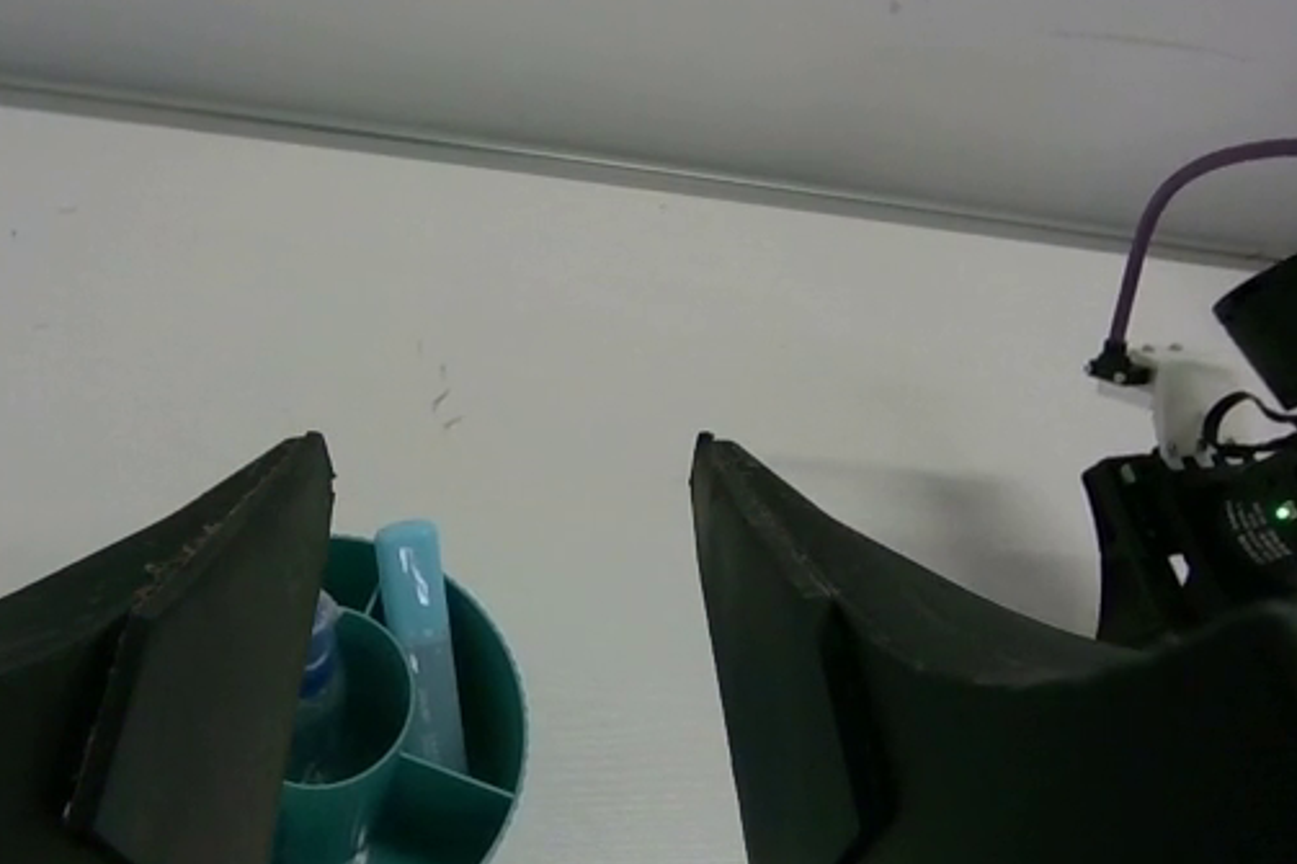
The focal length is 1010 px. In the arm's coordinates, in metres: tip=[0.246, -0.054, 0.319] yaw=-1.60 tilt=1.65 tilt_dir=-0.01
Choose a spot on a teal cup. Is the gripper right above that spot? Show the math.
Teal cup: at (328, 818)
Spot straight below the gripper: below the picture
Offset right in the picture ≈ -0.015 m
Offset up in the picture ≈ 0.028 m
Picture right, in the arm's axes = (cos(yaw), sin(yaw)) = (cos(-1.60), sin(-1.60)) = (-0.029, -1.000)
Picture up, in the arm's axes = (-sin(yaw), cos(yaw)) = (1.000, -0.029)
Move = offset right * picture right + offset up * picture up = -0.015 * (-0.029, -1.000) + 0.028 * (1.000, -0.029) = (0.028, 0.014) m
New position = tip + move = (0.246, -0.054) + (0.028, 0.014) = (0.274, -0.040) m
Length of the move = sqrt(0.028^2 + 0.014^2) = 0.031 m
Lined up (within 0.02 m)? 0.031 >= 0.02, so no
